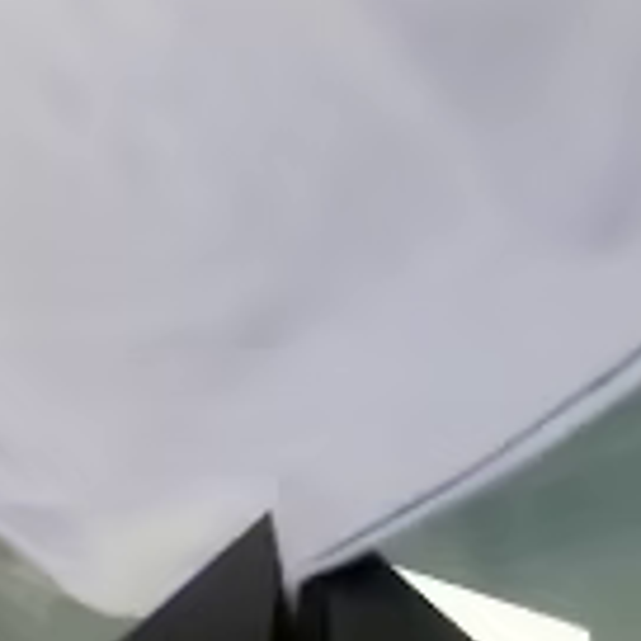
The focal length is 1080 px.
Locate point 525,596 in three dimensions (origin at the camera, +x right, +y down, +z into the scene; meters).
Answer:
(0.047, 0.063, 0.249)

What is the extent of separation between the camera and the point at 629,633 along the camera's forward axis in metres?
0.23

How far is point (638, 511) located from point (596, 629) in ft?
0.11

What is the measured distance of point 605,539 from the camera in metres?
0.23

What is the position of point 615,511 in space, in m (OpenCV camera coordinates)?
(0.061, 0.040, 0.226)

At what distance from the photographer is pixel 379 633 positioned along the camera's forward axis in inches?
5.53

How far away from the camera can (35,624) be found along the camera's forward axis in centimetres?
43.8

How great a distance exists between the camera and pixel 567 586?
0.24 metres

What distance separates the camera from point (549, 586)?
9.58 inches

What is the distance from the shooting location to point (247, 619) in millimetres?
143

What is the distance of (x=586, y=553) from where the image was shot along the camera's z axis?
23.4cm

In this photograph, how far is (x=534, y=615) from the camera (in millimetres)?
249

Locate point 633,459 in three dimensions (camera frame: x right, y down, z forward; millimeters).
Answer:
(63, 28, 219)

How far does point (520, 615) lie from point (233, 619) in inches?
4.97
